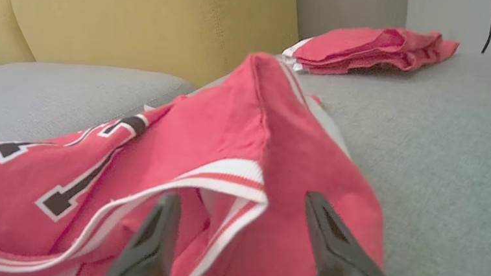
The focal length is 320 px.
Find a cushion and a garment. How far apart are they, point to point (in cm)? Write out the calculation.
Cushion: pixel (20, 100), depth ≈ 58.2 cm
Garment: pixel (336, 52), depth ≈ 36.0 cm
Gap across the image ≈ 52.3 cm
Depth gap = 58.2 - 36.0 = 22.2 cm
Straight-line distance = sqrt(gap across the image^2 + depth gap^2) = sqrt(52.3^2 + 22.2^2) = 56.8 cm
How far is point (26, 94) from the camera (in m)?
0.606
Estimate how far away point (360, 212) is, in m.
0.130
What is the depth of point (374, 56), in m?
0.340
